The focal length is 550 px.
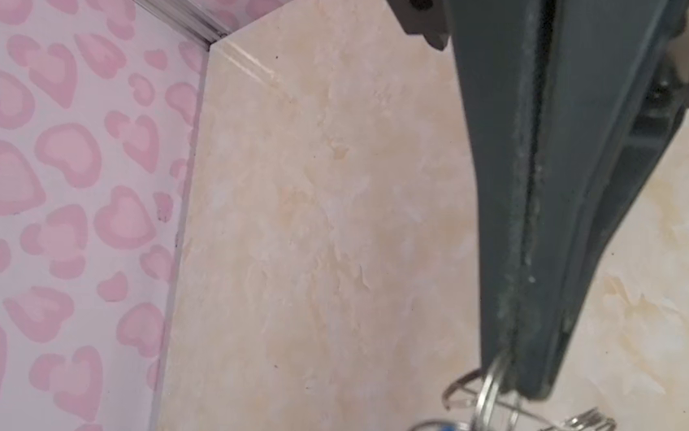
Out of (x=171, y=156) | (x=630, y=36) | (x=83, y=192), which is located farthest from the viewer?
(x=171, y=156)

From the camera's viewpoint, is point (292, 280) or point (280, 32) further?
point (280, 32)

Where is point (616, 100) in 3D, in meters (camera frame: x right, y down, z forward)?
(0.043, -0.017, 0.081)

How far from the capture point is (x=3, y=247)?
595 millimetres

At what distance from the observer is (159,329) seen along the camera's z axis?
2.314ft

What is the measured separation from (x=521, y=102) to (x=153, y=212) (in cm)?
69.5

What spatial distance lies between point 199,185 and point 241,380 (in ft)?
0.846

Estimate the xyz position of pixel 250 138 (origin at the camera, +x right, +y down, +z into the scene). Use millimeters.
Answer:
(-110, -89, 690)

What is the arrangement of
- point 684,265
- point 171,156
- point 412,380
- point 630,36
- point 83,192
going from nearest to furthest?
point 630,36 < point 684,265 < point 412,380 < point 83,192 < point 171,156

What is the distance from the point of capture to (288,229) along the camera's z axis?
600 mm

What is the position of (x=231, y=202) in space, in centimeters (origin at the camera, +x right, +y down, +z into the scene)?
(-12.9, -1.5, 67.5)

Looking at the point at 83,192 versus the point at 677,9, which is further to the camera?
the point at 83,192

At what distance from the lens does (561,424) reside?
36.6 cm

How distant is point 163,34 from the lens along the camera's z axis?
80.3 centimetres

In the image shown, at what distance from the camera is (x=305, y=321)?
1.790 feet

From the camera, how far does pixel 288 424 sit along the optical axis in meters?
0.521

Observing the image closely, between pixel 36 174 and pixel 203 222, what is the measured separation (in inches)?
6.90

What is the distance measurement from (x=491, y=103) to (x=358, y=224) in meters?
0.448

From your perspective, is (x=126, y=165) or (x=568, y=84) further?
(x=126, y=165)

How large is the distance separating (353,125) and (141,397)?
1.242 feet

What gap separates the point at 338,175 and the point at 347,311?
0.137 m

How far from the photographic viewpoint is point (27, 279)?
0.605 meters

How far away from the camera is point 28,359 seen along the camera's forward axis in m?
0.592
